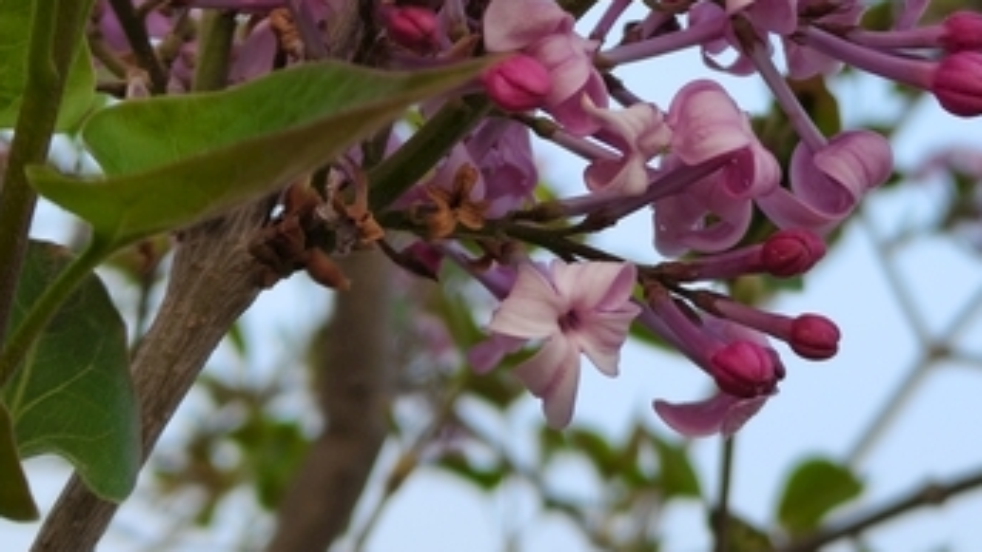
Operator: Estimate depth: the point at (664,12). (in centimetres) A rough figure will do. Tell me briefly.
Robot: Roughly 27 centimetres.
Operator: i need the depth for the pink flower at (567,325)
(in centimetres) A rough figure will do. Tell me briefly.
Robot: That's 26 centimetres.
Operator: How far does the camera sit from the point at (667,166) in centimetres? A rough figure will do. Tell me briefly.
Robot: Close to 27 centimetres.
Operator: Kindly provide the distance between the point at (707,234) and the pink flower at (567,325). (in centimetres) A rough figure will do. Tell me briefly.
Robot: Roughly 2 centimetres.
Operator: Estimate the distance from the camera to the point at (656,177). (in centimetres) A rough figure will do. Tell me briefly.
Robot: Maybe 27 centimetres.
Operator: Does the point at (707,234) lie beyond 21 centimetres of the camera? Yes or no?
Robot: yes
